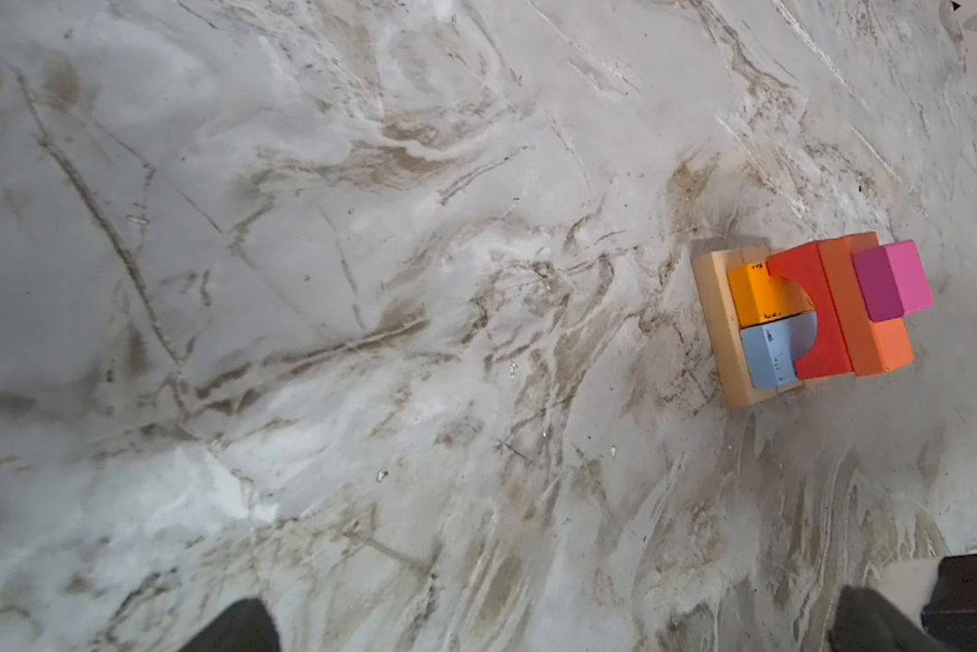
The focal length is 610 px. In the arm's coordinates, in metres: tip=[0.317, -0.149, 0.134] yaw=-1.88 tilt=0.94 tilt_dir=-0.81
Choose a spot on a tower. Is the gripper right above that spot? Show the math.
Tower: at (812, 316)
Going straight down, the gripper lands at: (333, 572)
Gap right in the picture ≈ 0.202 m
Gap up in the picture ≈ 0.098 m
Picture right, in the arm's axes = (cos(yaw), sin(yaw)) = (cos(-1.88), sin(-1.88)) = (-0.304, -0.953)
Picture up, in the arm's axes = (-sin(yaw), cos(yaw)) = (0.953, -0.304)
Move = gap right * picture right + gap up * picture up = 0.202 * (-0.304, -0.953) + 0.098 * (0.953, -0.304) = (0.032, -0.222) m
New position = tip + move = (0.317, -0.149) + (0.032, -0.222) = (0.349, -0.371) m
Length of the move = sqrt(0.032^2 + (-0.222)^2) = 0.224 m
Lined up (within 0.02 m)? 0.224 >= 0.02, so no
